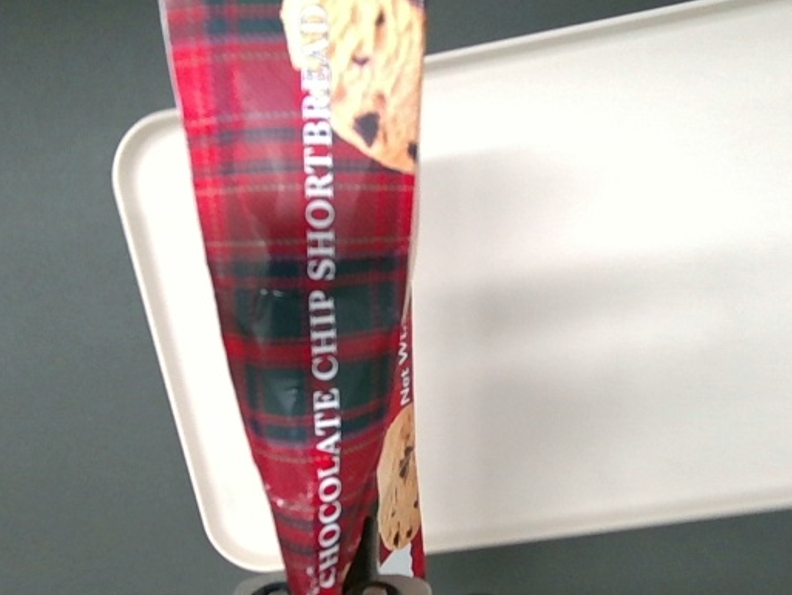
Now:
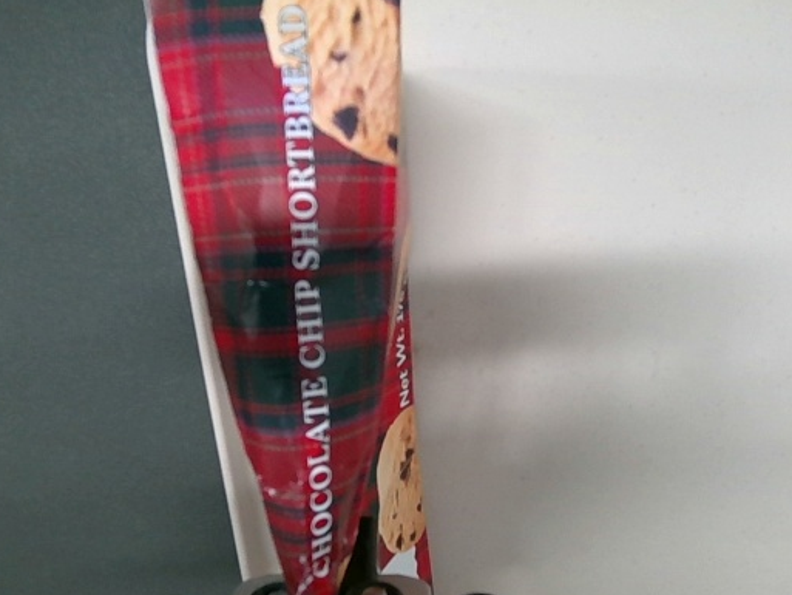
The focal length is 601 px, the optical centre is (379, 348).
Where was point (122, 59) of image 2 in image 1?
[86, 193]
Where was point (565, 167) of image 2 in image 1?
hidden
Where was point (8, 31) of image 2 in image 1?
[26, 184]
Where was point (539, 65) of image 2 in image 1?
hidden
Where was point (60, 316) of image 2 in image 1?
[68, 334]
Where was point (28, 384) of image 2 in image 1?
[54, 374]
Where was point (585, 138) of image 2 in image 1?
hidden
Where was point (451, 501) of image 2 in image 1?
hidden
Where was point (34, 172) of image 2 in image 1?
[46, 256]
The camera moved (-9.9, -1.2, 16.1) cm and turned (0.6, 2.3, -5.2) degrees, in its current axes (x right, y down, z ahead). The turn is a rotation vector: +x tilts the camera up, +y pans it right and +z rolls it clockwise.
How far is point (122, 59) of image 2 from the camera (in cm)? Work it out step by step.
In image 1: (86, 193)
Lens distortion: small
With the camera's turn undone = (86, 193) rotated by (-0.6, -2.3, 5.2) degrees = (72, 169)
Shift in y = 169 - 59 = 110 px
Pixels from centre = 169 - 348 = -179 px
Depth = (focal length · move down - pixels from centre · move ahead) / shift = (601 · (-1.2) - (-179) · 16.1) / 110 = (-721.2 - (-2881.9)) / 110 = 2160.7 / 110 = 19.6 cm
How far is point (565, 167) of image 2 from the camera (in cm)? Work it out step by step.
In image 1: hidden, so can't triangulate
Depth by eye ≈ 19.4 cm
